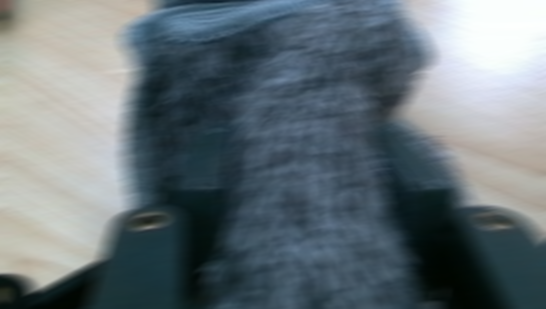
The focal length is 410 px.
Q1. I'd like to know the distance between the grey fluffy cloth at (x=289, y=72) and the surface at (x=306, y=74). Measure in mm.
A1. 4 mm.

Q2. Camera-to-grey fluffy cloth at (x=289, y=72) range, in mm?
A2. 87 mm.

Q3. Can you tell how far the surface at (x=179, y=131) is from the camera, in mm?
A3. 106 mm.

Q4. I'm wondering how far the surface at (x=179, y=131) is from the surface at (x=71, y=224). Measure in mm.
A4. 66 mm.

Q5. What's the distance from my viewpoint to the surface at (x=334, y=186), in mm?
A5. 70 mm.

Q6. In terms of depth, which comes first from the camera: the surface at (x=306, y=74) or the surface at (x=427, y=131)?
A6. The surface at (x=306, y=74).

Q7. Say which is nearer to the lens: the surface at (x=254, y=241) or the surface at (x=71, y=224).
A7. The surface at (x=254, y=241).

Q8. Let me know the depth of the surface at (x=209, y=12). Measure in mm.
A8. 109 mm.

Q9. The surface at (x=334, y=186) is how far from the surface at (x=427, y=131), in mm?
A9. 106 mm.

